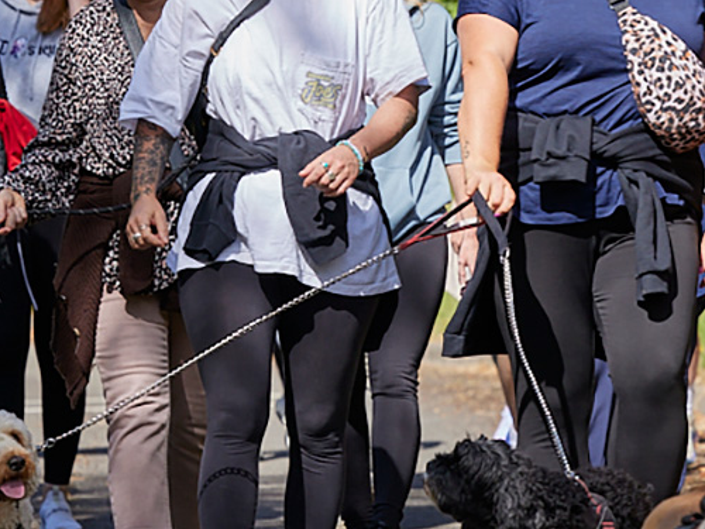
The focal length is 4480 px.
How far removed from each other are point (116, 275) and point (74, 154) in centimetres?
51

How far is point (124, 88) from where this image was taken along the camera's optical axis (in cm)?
1464

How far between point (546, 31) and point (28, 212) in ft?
11.0

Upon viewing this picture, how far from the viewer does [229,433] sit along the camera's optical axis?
12.7 meters

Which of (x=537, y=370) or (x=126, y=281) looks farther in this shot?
(x=126, y=281)

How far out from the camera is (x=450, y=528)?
61.2 ft

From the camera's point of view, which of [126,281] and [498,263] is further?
[126,281]

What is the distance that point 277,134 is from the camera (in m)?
12.8

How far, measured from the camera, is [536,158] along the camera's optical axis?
11.8 meters

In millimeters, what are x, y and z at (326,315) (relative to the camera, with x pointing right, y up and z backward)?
(-74, -143, -12656)

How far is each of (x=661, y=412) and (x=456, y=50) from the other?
5.26 m

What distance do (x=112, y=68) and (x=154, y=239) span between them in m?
2.01

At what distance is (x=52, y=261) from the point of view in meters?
17.0

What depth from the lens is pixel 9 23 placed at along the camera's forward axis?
61.3ft

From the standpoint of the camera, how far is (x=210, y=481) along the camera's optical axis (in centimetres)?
1273

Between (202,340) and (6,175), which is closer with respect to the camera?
(202,340)

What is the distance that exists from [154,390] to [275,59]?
5.65 ft

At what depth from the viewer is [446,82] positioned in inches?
663

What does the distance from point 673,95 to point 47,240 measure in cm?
582

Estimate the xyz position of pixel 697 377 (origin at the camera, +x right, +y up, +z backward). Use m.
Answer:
(2.05, -0.67, -26.78)

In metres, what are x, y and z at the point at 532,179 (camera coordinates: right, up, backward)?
(0.47, 0.22, -11.82)
